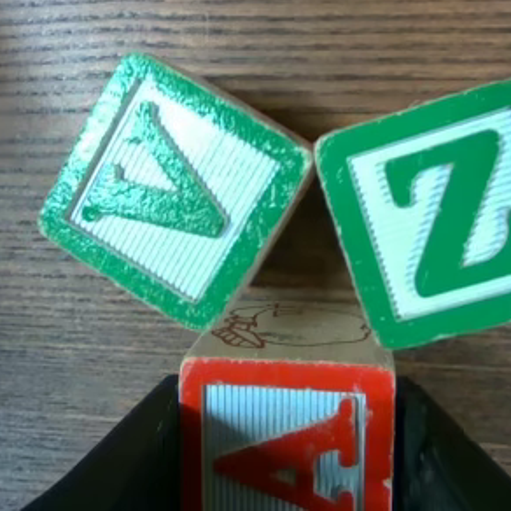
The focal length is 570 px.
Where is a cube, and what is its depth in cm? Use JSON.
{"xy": [448, 181], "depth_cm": 7.3}
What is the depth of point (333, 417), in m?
0.076
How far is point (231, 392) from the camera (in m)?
0.078
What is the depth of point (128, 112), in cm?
7.9
